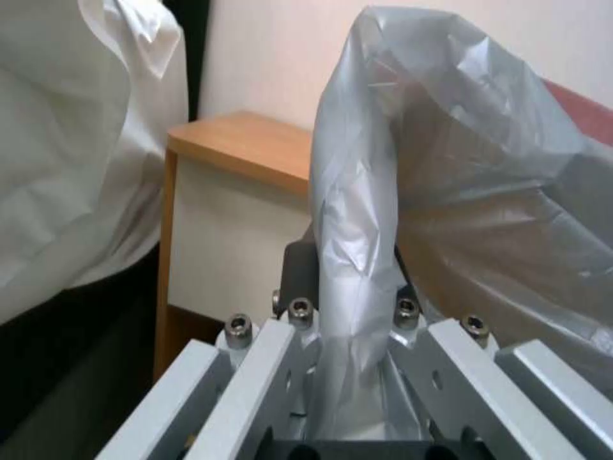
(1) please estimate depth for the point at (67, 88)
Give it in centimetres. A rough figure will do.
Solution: 18 centimetres
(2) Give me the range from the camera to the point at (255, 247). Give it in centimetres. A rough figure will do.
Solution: 35 centimetres
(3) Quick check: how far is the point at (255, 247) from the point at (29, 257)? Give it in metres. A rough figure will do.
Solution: 0.20 metres
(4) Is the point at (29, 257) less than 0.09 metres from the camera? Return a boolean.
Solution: false
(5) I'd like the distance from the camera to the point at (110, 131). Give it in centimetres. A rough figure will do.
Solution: 20 centimetres
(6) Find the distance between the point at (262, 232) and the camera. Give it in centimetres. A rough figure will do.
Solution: 35 centimetres
